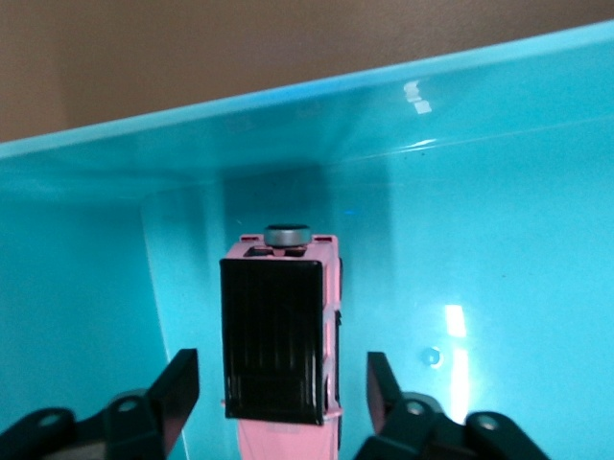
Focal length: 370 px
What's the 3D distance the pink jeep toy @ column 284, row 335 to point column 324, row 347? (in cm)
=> 1.7 cm
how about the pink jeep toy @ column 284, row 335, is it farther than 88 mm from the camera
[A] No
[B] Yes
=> B
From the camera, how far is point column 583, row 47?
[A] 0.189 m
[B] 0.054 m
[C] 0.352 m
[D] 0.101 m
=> D
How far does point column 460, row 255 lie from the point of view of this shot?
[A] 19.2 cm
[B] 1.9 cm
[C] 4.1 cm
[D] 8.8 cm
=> A
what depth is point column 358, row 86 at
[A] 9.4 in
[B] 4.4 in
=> B
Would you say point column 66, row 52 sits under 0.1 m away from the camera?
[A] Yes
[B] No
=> B
